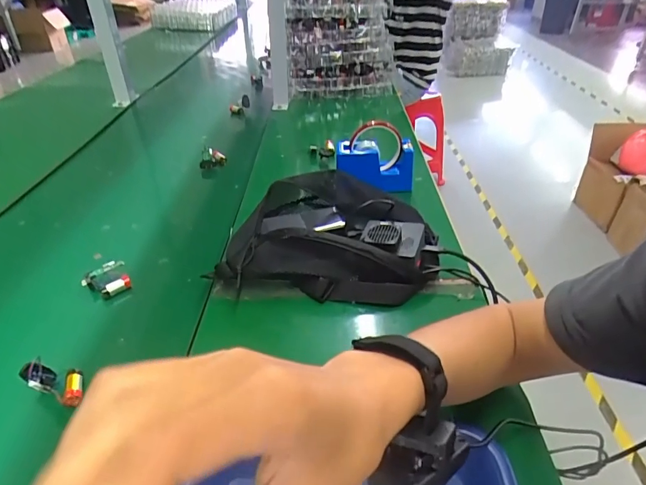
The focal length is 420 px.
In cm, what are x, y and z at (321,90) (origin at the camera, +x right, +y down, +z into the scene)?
(-0.4, -42.1, 116.7)

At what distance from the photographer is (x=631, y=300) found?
0.853ft

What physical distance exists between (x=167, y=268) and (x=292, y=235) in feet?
0.623

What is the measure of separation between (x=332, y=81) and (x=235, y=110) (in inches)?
10.89

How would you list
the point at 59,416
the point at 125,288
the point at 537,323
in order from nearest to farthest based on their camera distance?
the point at 537,323 → the point at 59,416 → the point at 125,288

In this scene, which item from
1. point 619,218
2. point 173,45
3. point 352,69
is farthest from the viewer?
point 173,45

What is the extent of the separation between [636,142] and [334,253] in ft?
6.556

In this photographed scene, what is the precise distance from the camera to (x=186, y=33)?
6.526 ft

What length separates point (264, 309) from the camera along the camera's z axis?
0.520 metres

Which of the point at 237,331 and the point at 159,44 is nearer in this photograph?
the point at 237,331

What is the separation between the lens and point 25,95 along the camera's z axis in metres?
1.116

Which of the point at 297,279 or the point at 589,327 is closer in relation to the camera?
the point at 589,327

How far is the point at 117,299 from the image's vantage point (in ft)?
1.799

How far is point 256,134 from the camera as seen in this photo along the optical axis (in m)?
1.139

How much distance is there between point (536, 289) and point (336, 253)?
1.369 meters

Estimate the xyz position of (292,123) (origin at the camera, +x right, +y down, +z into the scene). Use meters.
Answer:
(-0.085, -0.334, 1.177)

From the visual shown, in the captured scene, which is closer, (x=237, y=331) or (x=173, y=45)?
(x=237, y=331)

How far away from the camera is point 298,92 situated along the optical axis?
114.8 cm

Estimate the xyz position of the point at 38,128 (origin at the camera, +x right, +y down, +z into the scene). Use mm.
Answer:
(-781, -311, 1150)

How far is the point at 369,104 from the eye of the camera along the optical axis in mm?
1209

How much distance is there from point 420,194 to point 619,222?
5.017ft

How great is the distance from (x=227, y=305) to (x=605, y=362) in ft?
1.294

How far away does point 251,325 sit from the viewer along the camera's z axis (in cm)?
50.7
